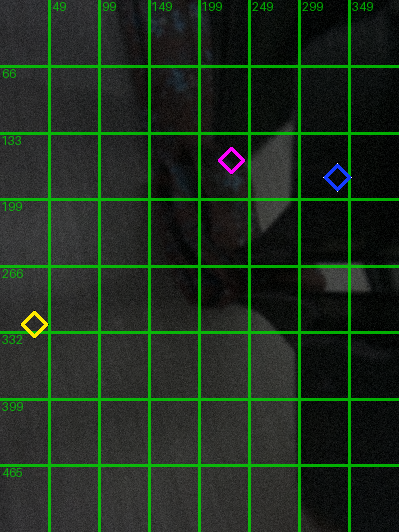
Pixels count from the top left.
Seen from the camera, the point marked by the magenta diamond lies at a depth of 0.155 m.
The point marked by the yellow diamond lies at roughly 0.137 m from the camera.
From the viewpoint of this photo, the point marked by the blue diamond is 0.032 m away.
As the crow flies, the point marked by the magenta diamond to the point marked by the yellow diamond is 0.114 m.
